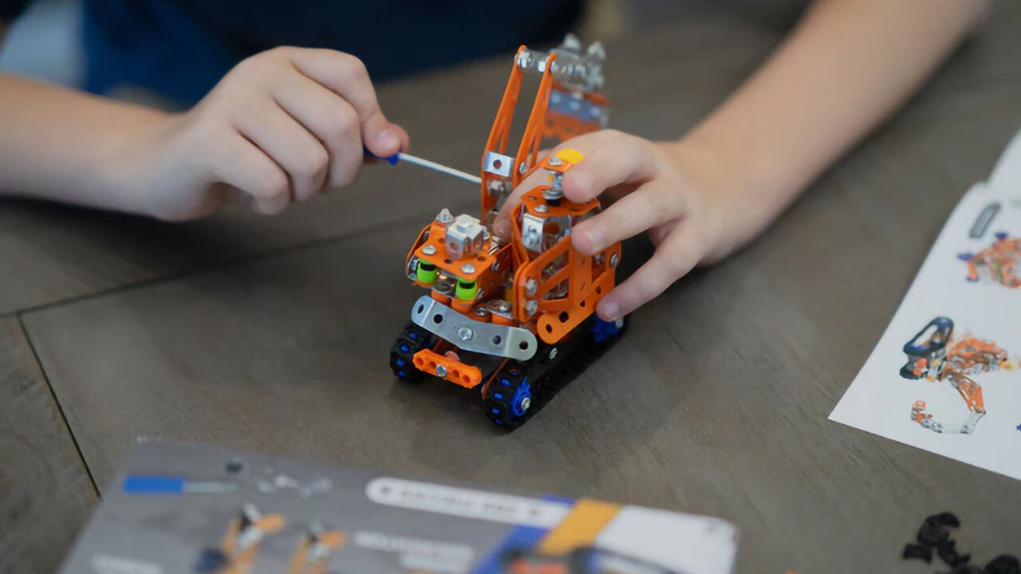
Along the camera's viewing axis, the toy construction model seen at (525, 275) is 0.429 m out.
Of the screwdriver and the instruction booklet seen at (368, 523), the more distant from the viewpoint is the screwdriver.
The estimated width of the toy construction model seen at (525, 275) is 0.071 m.
The estimated width of the silver metal plate seen at (478, 331) is 0.011 m.
The longest measurement of the toy construction model seen at (525, 275) is around 0.137 m.
At full length, the silver metal plate seen at (478, 331) measures close to 0.045 m.
The overall length of the instruction booklet seen at (368, 523) works out to 0.198 m.
The distance from the camera to the silver metal plate seen at (478, 331) comes out to 0.440 m.
